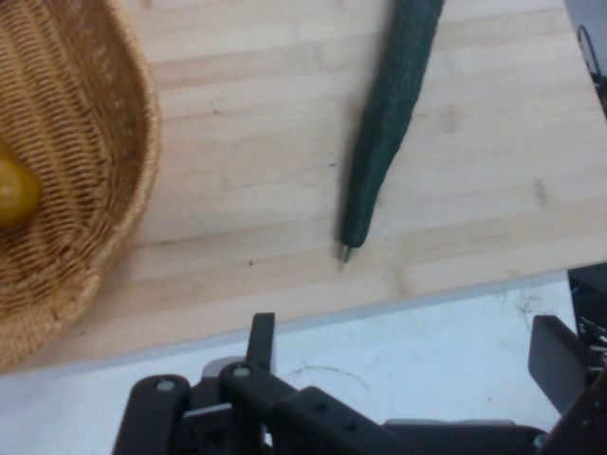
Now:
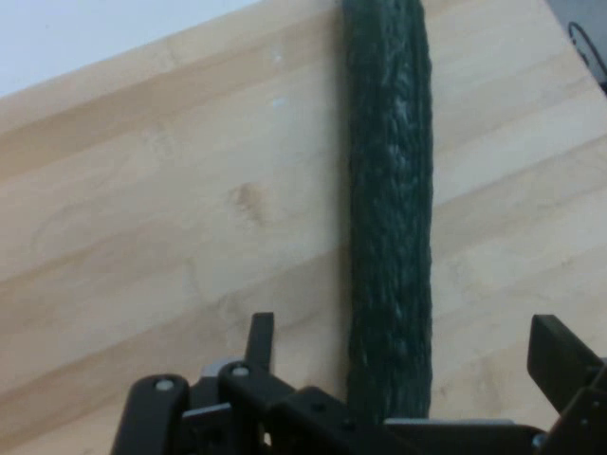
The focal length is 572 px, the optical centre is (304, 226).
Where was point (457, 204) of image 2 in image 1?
[453, 17]
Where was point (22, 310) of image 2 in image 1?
[190, 13]
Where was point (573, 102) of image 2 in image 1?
out of view
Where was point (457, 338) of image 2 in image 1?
[435, 86]
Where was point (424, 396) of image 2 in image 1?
[409, 99]
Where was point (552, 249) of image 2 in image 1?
[503, 53]
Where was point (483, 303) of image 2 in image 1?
[455, 71]
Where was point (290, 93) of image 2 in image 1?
out of view
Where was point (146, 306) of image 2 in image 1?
[260, 28]
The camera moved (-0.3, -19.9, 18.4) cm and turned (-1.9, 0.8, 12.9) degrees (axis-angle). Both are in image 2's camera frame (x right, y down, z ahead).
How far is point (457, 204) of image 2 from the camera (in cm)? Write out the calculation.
Match in image 1: (453, 17)
Lens distortion: small
Without the rotation = (453, 17) rotated by (1.9, -0.8, -12.9) degrees = (394, -32)
Shift in y = -32 - 204 = -236 px
Pixels from centre = -32 - 226 = -258 px
Depth = (focal length × move down - pixels from centre × move ahead) / shift = (572 × (-19.9) - (-258) × 18.4) / (-236) = (-11382.8 - (-4747.2)) / (-236) = -6635.6 / (-236) = 28.1 cm
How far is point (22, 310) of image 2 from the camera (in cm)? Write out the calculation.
Match in image 1: (190, 13)
Lens distortion: small
Without the rotation = (190, 13) rotated by (1.9, -0.8, -12.9) degrees = (133, 23)
Shift in y = 23 - 310 = -287 px
Pixels from centre = 23 - 226 = -203 px
Depth = (focal length × move down - pixels from centre × move ahead) / shift = (572 × (-19.9) - (-203) × 18.4) / (-287) = (-11382.8 - (-3735.2)) / (-287) = -7647.6 / (-287) = 26.6 cm
